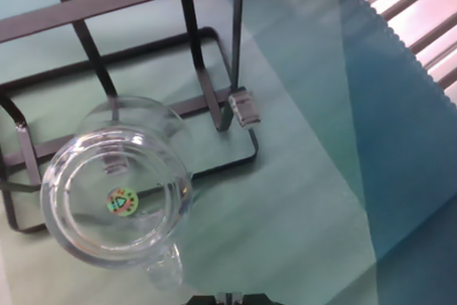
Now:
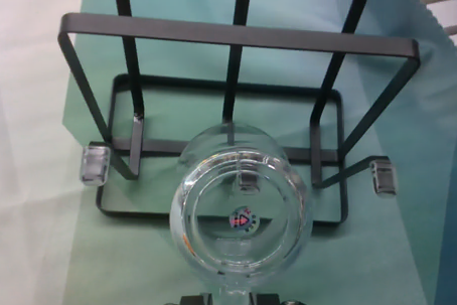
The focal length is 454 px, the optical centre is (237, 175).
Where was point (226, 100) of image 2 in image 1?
[100, 76]
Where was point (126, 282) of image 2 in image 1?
[70, 288]
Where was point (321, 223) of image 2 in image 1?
[238, 163]
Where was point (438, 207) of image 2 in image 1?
[342, 106]
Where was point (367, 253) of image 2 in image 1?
[289, 174]
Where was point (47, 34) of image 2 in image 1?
out of view
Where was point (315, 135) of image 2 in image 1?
[204, 79]
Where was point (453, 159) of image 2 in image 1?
[344, 54]
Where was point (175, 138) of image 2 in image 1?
[67, 133]
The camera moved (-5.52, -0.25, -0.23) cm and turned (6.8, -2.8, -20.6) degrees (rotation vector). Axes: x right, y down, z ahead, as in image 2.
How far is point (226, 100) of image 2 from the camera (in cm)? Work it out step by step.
Same point in image 1: (100, 76)
Lens distortion: small
Corrected for the turn = (100, 76) rotated by (-6.8, 2.8, 20.6) degrees = (159, 95)
Disparity in x = 159 − 226 = -67 px
Pixels from centre = 159 − 237 = -78 px
Depth = (focal length × move right − pixels from centre × move ahead) / disparity = (454 × (-5.52) − (-78) × (-0.23)) / (-67) = (-2506.08 − 17.94) / (-67) = -2524.02 / (-67) = 37.7 cm
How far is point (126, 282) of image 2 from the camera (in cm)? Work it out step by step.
Same point in image 1: (70, 288)
Lens distortion: small
Corrected for the turn = (70, 288) rotated by (-6.8, 2.8, 20.6) degrees = (51, 279)
Disparity in x = 51 − 126 = -75 px
Pixels from centre = 51 − 237 = -186 px
Depth = (focal length × move right − pixels from centre × move ahead) / disparity = (454 × (-5.52) − (-186) × (-0.23)) / (-75) = (-2506.08 − 42.78) / (-75) = -2548.86 / (-75) = 34.0 cm
